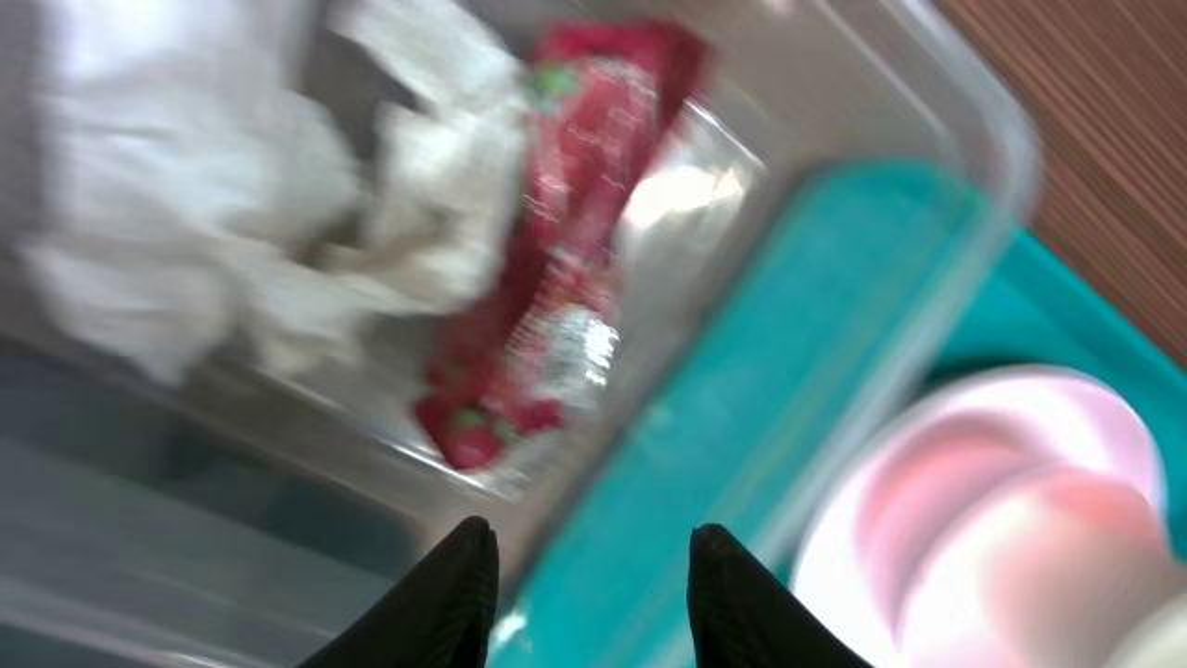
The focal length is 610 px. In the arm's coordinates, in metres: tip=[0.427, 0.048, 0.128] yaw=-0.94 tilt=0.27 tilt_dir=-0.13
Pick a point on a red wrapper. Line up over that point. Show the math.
Red wrapper: at (525, 340)
Where the gripper would land: (526, 336)
Offset right in the image ~ -0.004 m
Offset up in the image ~ 0.009 m
Image right, in the arm's axes = (cos(yaw), sin(yaw)) = (cos(-0.94), sin(-0.94)) = (0.590, -0.808)
Image up, in the arm's axes = (-sin(yaw), cos(yaw)) = (0.808, 0.590)
Move = offset right * image right + offset up * image up = -0.004 * (0.590, -0.808) + 0.009 * (0.808, 0.590) = (0.005, 0.009) m
Target = tip + move = (0.427, 0.048) + (0.005, 0.009) = (0.432, 0.057) m
Length of the move = sqrt(0.005**2 + 0.009**2) = 0.010 m
Lined up before the move (within 0.02 m)? 0.010 < 0.02, so yes
